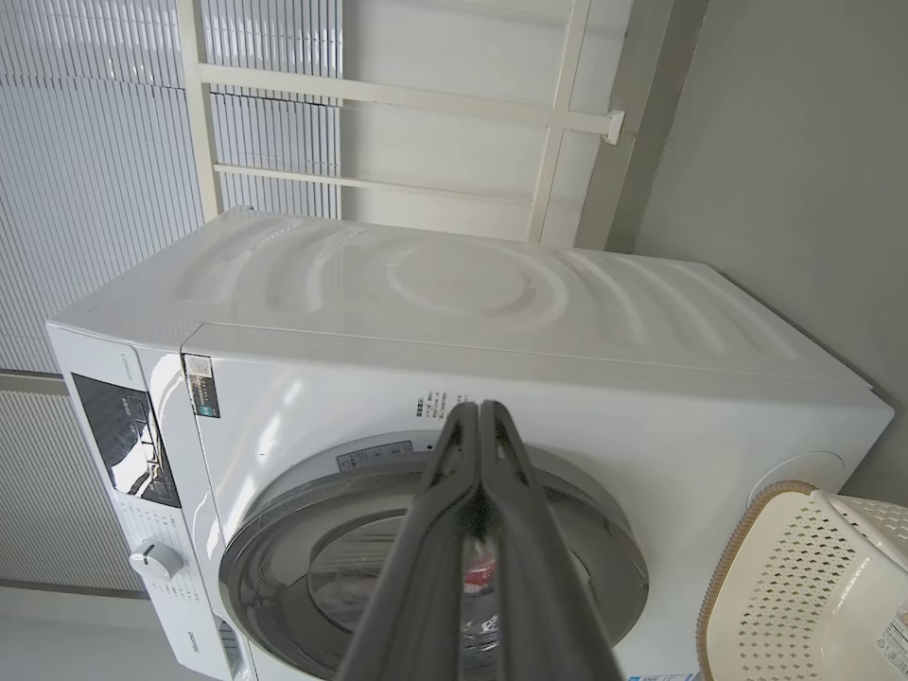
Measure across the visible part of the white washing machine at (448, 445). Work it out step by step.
Physical size: about 77.8 cm
Opposite edges: (90, 445), (870, 445)
Size in the image = 870 - 90 = 780 px
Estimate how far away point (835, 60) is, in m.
0.56
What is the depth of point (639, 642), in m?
0.65
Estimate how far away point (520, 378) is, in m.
0.41
